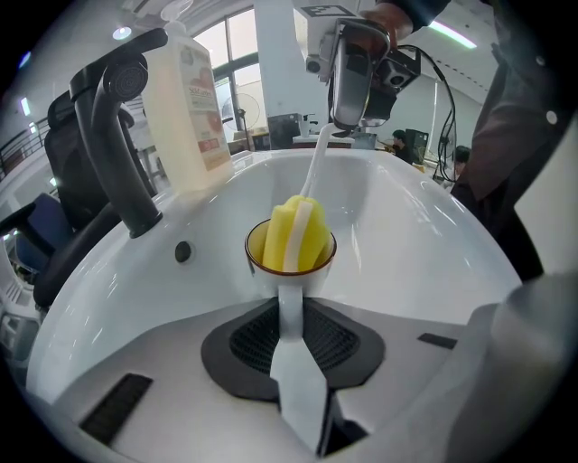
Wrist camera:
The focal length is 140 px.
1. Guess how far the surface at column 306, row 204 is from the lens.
105mm
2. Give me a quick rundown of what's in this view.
A fisheye view over a glossy white sink, with a yellow sponge on a white stick sitting inside a dark-rimmed cup in front of the camera. A black faucet and a large pale bottle with a printed label are on the left, and a second handheld device is above the sink. Behind it is a bright room with windows, office chairs and people.
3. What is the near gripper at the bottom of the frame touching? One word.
Cup
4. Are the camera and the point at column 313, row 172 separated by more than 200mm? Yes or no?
no
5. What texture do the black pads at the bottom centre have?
Fine mesh-like grid
